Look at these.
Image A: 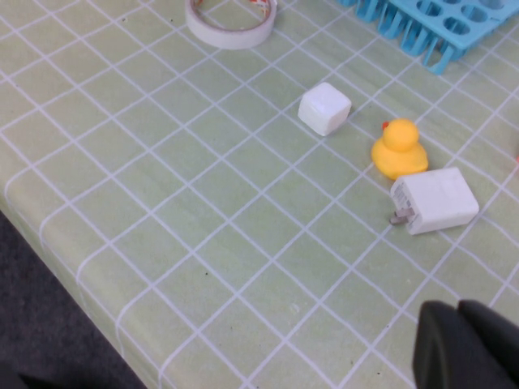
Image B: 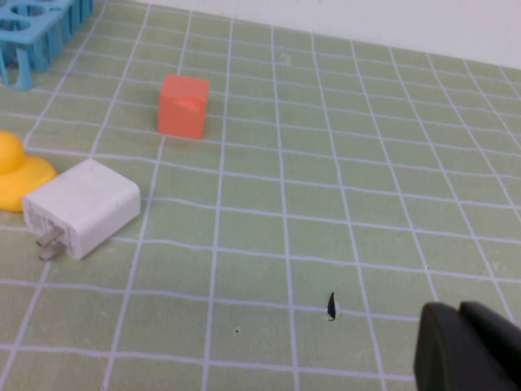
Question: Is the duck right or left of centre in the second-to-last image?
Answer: right

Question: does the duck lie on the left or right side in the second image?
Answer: left

